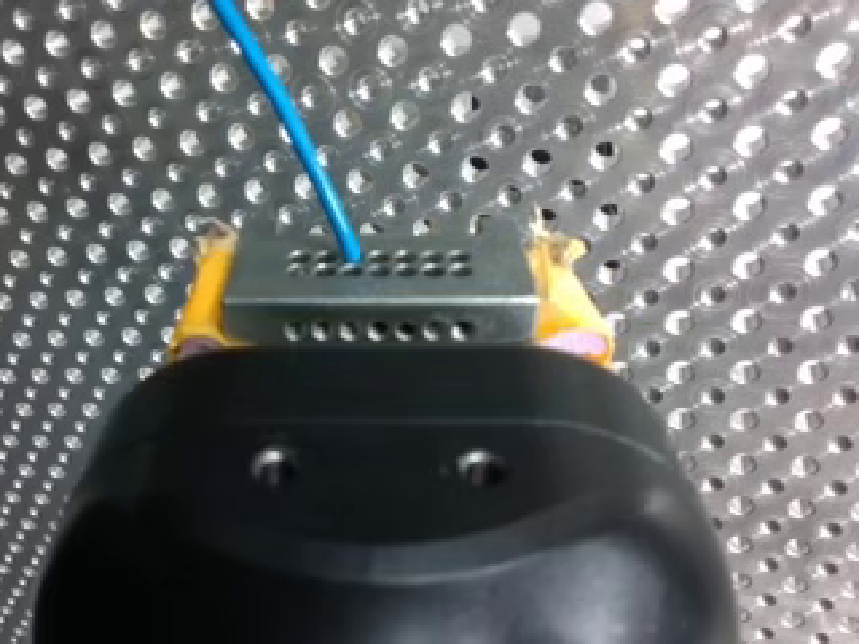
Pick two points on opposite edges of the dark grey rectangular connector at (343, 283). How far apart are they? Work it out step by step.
Actual size ~ 4.6 cm
Opposite edges: (229, 283), (532, 283)
Size in pixels = 532 - 229 = 303 px
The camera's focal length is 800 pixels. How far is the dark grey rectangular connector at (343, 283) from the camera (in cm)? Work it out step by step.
Depth = focal length * actual size / size in pixels = 800 * 4.6 / 303 = 12.1 cm
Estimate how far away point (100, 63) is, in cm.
28.4
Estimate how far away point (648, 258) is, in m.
0.261
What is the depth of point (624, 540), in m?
0.071
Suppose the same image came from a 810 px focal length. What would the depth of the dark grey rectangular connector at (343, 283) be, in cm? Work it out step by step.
Depth = focal length * actual size / size in pixels = 810 * 4.6 / 303 = 12.3 cm
